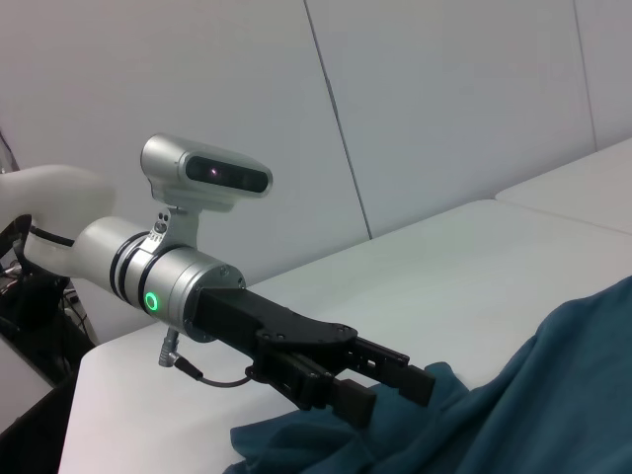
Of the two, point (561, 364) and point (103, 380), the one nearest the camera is point (561, 364).
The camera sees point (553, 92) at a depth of 90cm.
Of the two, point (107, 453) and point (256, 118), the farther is point (256, 118).
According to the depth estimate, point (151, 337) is 75cm from the camera.
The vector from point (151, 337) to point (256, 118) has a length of 31cm.
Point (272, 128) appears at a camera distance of 80cm.
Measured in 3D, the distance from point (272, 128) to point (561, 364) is 49cm.
